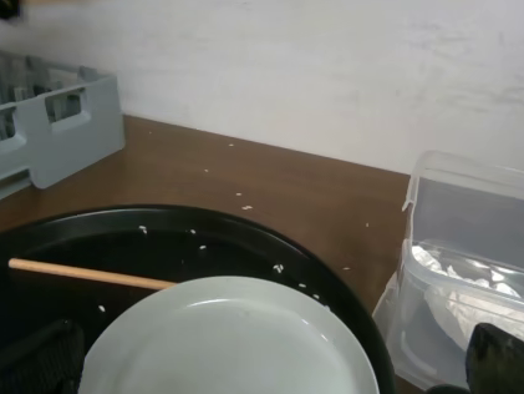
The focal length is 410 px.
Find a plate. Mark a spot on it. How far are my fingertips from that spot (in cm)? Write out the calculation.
Where the fingertips would meet: at (271, 341), depth ≈ 9.5 cm
Plate: at (228, 349), depth ≈ 28.9 cm
Ahead = object depth - fingertip depth = 28.9 - 9.5 = 19.4 cm
Right of the fingertips ≈ -3.2 cm
Down from the fingertips ≈ 7.7 cm
Distance = sqrt(ahead^2 + right^2 + down^2) = sqrt(19.4^2 + (-3.2)^2 + 7.7^2) = 21.1 cm
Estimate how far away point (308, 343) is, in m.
0.292
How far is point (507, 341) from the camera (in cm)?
8.1
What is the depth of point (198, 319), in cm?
30.7
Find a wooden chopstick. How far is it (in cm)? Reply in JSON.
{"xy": [47, 268], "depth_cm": 34.5}
